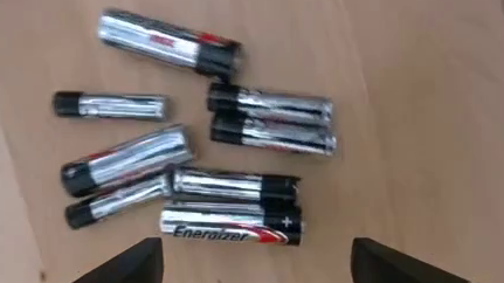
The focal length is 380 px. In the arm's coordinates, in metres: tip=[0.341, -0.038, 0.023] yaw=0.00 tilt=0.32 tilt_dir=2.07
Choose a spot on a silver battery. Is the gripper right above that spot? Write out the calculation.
Silver battery: pixel (105, 205)
Where the gripper would land: (271, 240)
Error right in the picture: about -0.060 m
Error up in the picture: about 0.011 m
Picture right, in the arm's axes = (cos(yaw), sin(yaw)) = (cos(0.00), sin(0.00)) = (1.000, 0.000)
Picture up, in the arm's axes = (-sin(yaw), cos(yaw)) = (0.000, 1.000)
Move = error right * picture right + error up * picture up = -0.060 * (1.000, 0.000) + 0.011 * (0.000, 1.000) = (-0.060, 0.011) m
Target = tip + move = (0.341, -0.038) + (-0.060, 0.011) = (0.281, -0.027) m
Distance to move = sqrt((-0.060)^2 + 0.011^2) = 0.061 m
Lined up (within 0.02 m)? 0.061 >= 0.02, so no
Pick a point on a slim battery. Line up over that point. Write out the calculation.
Slim battery: pixel (74, 103)
Where the gripper would land: (271, 240)
Error right in the picture: about -0.071 m
Error up in the picture: about 0.048 m
Picture right, in the arm's axes = (cos(yaw), sin(yaw)) = (cos(0.00), sin(0.00)) = (1.000, 0.000)
Picture up, in the arm's axes = (-sin(yaw), cos(yaw)) = (0.000, 1.000)
Move = error right * picture right + error up * picture up = -0.071 * (1.000, 0.000) + 0.048 * (0.000, 1.000) = (-0.071, 0.048) m
Target = tip + move = (0.341, -0.038) + (-0.071, 0.048) = (0.270, 0.010) m
Distance to move = sqrt((-0.071)^2 + 0.048^2) = 0.086 m
Lined up before moving (within 0.02 m)? 0.086 >= 0.02, so no
